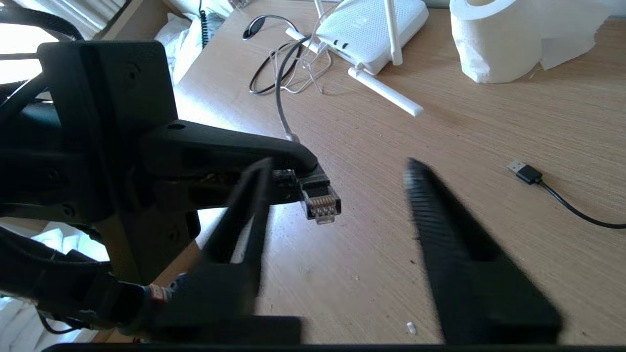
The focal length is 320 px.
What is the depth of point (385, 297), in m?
0.335
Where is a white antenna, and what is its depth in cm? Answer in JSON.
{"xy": [392, 38], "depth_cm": 44.0}
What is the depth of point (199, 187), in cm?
15.6
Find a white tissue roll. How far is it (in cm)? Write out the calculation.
Position in the image: (496, 28)
Edge pixels: (455, 41), (541, 41)
Span in pixels = 541 - 455 = 86 px
Real span ≈ 9.0 cm
Depth = focal length · real span / span in pixels = 320 · 9.0 / 86 = 33.5 cm
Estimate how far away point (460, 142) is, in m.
0.362
